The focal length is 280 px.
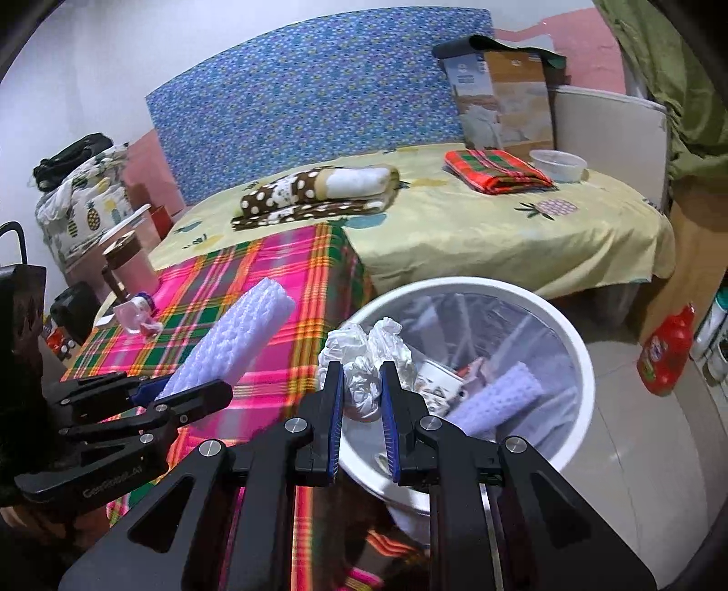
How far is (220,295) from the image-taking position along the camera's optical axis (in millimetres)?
398

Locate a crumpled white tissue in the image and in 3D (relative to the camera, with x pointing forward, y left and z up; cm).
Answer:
(364, 364), at (12.6, -0.4, -2.8)

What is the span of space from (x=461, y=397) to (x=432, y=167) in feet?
3.11

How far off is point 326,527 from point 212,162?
1.67m

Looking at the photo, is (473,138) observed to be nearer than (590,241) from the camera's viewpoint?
No

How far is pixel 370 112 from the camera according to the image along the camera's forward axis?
1.16 meters

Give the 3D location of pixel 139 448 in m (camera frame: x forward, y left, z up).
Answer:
(0.074, 0.084, -0.057)

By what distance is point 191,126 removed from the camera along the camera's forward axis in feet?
3.71

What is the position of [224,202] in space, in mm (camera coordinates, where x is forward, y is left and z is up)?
(1188, 629, 482)

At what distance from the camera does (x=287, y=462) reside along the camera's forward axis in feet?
0.21

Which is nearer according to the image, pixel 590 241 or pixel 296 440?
pixel 296 440

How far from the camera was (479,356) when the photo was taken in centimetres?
34.0

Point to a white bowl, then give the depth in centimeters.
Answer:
(558, 166), 68.9 centimeters

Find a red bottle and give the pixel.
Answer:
(667, 355)

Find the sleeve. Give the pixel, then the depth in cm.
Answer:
(237, 339), 15.4 cm

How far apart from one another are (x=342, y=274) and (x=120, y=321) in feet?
1.29

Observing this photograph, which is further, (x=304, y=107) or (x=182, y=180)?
(x=182, y=180)

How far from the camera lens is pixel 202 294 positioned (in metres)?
0.42

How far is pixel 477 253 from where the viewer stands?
0.53 meters

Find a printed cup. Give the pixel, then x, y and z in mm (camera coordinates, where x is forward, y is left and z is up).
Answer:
(435,378), at (280, -83, -79)

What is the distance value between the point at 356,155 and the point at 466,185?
0.76 meters

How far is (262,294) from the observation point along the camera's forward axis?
0.555 ft

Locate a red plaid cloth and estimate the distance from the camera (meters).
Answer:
(498, 171), 0.670 meters
